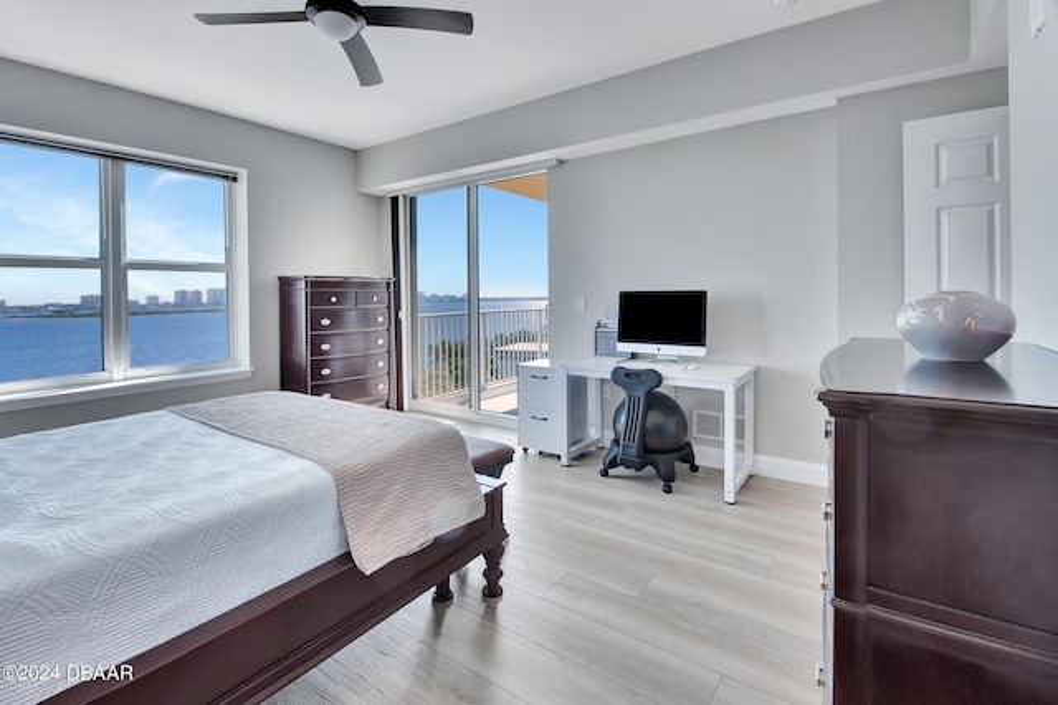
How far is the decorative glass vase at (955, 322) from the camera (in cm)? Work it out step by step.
Endpoints: (895, 325), (1015, 325)
Physical size ≈ 24.5 cm
Apparent size = 1015 - 895 = 120 px
Focal length ≈ 510 px
Depth = focal length × physical size / apparent size = 510 × 24.5 / 120 = 104.1 cm
